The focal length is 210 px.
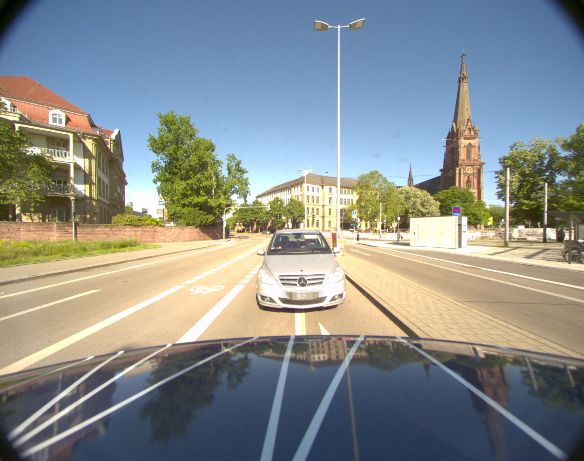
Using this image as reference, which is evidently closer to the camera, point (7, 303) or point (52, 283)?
point (7, 303)

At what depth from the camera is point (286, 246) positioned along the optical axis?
19.1 ft

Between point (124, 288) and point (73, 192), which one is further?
point (73, 192)

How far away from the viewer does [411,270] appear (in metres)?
8.57

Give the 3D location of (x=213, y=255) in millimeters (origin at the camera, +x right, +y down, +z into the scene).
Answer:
(-5731, 1654, 14758)

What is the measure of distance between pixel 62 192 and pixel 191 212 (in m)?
16.9

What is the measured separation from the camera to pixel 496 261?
10934 millimetres

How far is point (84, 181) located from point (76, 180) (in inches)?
30.8

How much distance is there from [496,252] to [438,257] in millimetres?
7589

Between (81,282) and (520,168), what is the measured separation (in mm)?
66202

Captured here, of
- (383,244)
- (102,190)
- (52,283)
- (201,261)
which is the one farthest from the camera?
(102,190)

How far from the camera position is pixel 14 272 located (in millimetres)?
8414

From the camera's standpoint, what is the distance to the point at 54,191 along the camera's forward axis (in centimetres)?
2776

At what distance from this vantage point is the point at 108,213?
1516 inches

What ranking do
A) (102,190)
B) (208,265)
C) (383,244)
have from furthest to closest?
1. (102,190)
2. (383,244)
3. (208,265)

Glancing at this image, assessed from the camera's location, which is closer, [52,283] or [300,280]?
[300,280]

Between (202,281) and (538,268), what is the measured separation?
14.1 m

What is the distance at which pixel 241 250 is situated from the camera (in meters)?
17.8

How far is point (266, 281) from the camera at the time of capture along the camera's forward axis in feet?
12.2

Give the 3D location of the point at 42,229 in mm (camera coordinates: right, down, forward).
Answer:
(-22935, -269, 18729)

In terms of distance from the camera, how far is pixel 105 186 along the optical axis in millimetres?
35993

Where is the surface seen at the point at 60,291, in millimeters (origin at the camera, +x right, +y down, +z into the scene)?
(-7169, 1796, 6313)

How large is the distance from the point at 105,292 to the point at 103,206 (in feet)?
125
